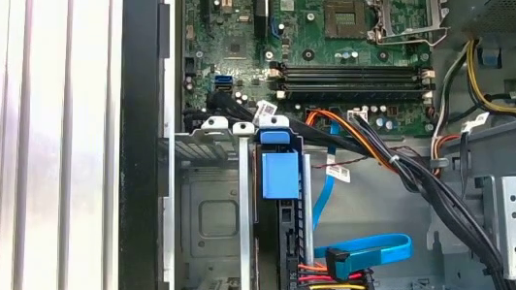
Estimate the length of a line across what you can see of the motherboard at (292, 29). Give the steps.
Real size ~ 23.9 cm
Edges: (183, 29), (434, 29)
Size in pixels = 434 - 183 = 251 px
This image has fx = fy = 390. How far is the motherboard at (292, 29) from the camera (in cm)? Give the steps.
Distance from the camera = focal length * real size / size in pixels = 390 * 23.9 / 251 = 37.1 cm
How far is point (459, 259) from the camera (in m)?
0.346
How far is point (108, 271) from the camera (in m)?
0.357
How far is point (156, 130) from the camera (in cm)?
20.2
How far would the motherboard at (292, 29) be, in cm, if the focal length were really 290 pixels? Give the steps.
Distance from the camera = focal length * real size / size in pixels = 290 * 23.9 / 251 = 27.6 cm
